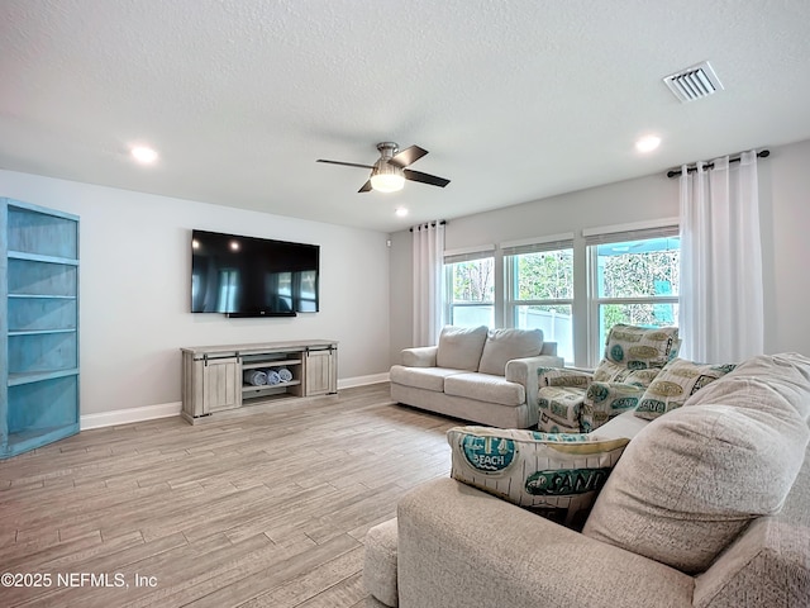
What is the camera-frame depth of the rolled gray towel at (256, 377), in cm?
462.9
